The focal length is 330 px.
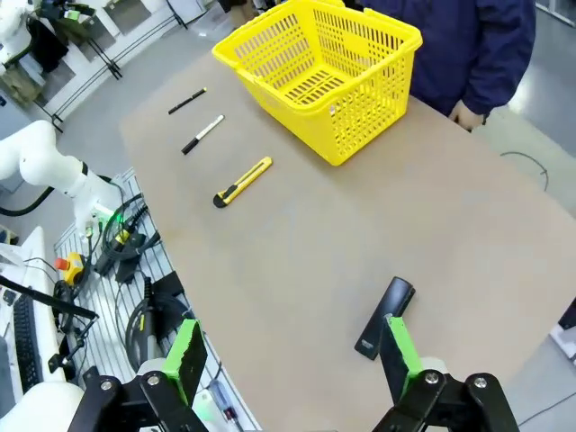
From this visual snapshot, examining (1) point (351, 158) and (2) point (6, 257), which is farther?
(2) point (6, 257)

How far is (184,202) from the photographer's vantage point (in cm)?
68.4

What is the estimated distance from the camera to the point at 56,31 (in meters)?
2.752

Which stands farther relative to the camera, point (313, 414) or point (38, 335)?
point (38, 335)

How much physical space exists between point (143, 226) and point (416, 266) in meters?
0.768

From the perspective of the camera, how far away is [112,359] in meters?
0.733

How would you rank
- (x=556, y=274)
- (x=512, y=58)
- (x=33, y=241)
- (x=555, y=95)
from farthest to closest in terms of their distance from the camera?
(x=555, y=95)
(x=33, y=241)
(x=512, y=58)
(x=556, y=274)

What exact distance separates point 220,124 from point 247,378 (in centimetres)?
58.0

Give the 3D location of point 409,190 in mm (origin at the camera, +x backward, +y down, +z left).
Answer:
(-524, -58, -204)

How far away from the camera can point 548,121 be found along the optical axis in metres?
1.403

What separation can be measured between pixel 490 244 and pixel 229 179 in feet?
1.657

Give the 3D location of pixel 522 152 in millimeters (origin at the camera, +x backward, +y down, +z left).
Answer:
(-1400, -387, -1250)

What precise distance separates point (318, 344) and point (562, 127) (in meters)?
1.944

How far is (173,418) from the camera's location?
0.073m

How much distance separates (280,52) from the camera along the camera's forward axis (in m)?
0.669

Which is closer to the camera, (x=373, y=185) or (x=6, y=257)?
(x=373, y=185)

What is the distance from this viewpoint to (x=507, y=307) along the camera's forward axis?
0.388 m

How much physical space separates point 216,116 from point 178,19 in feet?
11.855

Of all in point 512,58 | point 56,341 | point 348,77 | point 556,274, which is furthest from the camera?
point 56,341

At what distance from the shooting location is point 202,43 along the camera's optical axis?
3.041m

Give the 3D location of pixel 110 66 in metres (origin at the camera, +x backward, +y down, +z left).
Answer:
(-3.468, -2.070, 2.314)

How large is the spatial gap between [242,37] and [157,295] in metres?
0.628

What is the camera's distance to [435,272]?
0.450 metres
